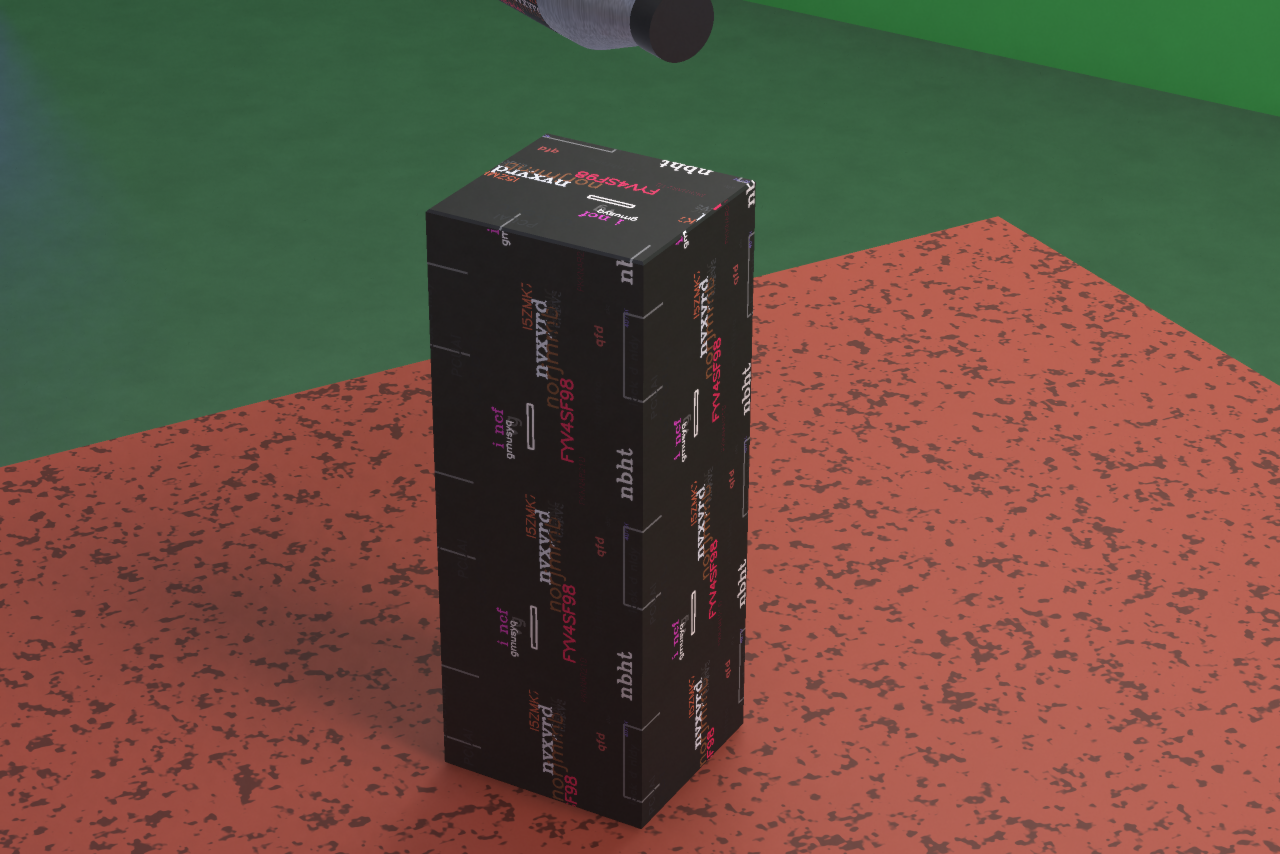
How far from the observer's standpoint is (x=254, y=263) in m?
3.050

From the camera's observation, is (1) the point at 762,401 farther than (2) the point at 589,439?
Yes

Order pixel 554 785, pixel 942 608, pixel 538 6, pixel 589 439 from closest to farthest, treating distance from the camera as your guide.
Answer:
pixel 589 439, pixel 554 785, pixel 942 608, pixel 538 6

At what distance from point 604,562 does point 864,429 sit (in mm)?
293

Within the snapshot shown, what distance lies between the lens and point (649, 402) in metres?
0.854

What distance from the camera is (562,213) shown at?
2.820 ft

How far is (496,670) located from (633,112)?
252.9cm

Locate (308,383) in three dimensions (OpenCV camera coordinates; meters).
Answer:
(-0.318, -0.042, 2.814)

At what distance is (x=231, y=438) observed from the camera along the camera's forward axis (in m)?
1.149

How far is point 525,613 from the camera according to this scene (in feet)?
2.983

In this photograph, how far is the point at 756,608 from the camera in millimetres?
1040

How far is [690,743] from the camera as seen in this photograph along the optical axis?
3.085ft

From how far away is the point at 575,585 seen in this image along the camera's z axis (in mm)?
894

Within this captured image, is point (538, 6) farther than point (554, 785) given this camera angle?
Yes

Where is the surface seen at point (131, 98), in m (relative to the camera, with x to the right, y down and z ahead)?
(-0.597, -0.386, 3.449)

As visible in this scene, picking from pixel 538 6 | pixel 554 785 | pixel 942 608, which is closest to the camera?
pixel 554 785

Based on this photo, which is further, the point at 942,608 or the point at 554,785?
the point at 942,608

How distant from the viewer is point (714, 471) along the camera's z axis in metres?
0.906

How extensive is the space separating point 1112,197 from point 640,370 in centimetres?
242.5

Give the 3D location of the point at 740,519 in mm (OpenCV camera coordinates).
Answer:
(32, 29, 932)

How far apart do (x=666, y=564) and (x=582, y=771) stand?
0.079 metres

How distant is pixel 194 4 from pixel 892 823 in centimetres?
295.0

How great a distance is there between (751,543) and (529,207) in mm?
252
